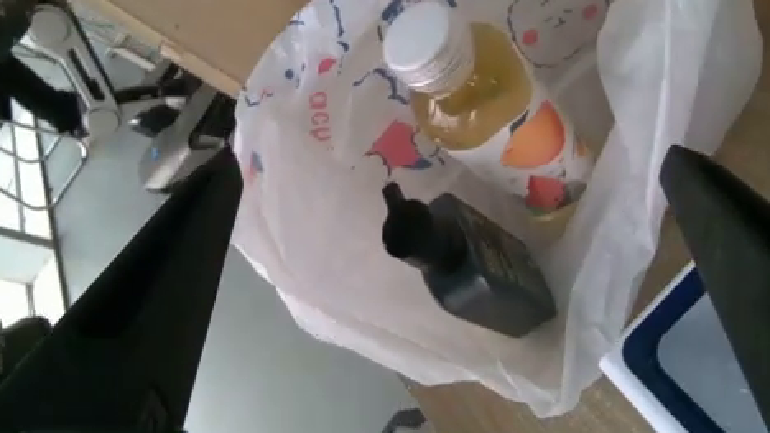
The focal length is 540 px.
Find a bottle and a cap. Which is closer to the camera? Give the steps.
Bottle: at (482, 277), depth: about 27.2 cm
Cap: at (428, 43), depth: about 24.5 cm
Comparison: 24.5 < 27.2
Answer: cap
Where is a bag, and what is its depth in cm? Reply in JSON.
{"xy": [668, 68], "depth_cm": 25.3}
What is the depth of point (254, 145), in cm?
30.5
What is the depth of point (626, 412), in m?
0.287
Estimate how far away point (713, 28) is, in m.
0.262
